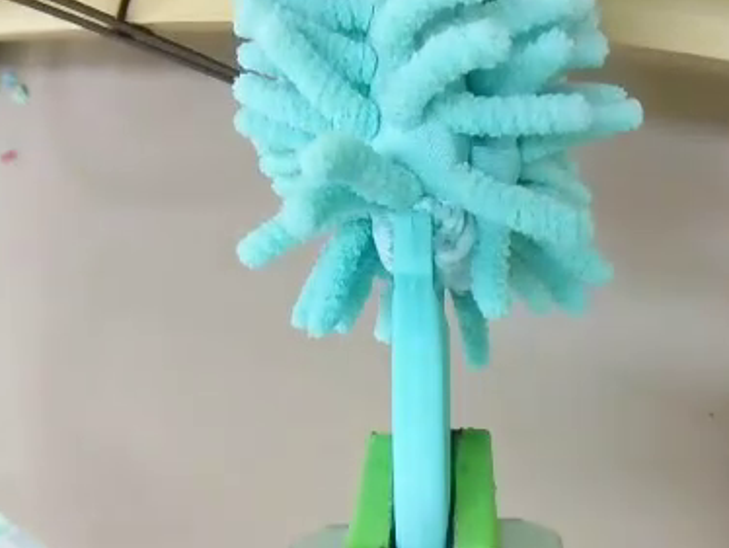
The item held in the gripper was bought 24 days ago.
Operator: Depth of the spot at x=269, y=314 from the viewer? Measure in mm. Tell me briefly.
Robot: The spot at x=269, y=314 sits about 456 millimeters away.
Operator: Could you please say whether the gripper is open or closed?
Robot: Closed around a handle.
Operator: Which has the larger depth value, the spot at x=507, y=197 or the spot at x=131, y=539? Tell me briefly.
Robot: The spot at x=131, y=539 is deeper.
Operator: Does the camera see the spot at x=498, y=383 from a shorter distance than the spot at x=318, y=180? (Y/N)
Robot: N
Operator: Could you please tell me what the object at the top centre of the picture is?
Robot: It is the fluffy light blue head of a duster.
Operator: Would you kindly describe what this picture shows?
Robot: A green-fingered gripper holds a light blue microfibre duster by its handle above a plain beige-grey surface.
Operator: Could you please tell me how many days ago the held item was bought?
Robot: 24 days ago.
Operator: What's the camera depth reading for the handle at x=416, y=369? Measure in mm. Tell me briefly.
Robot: Close to 117 millimeters.
